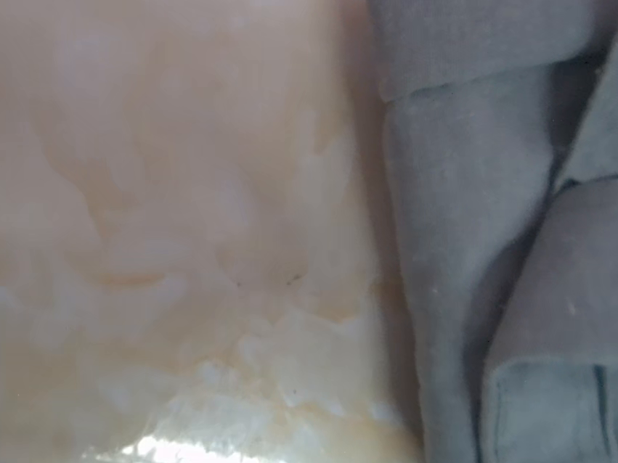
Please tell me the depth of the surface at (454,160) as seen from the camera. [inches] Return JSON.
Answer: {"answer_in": 5.0}
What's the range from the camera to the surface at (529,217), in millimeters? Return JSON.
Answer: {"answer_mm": 133}
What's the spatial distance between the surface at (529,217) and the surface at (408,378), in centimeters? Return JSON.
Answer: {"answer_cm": 5.6}
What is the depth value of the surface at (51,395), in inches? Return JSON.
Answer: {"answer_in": 4.2}
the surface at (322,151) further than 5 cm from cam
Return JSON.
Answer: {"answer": true}
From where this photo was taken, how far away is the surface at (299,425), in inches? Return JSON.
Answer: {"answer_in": 5.5}
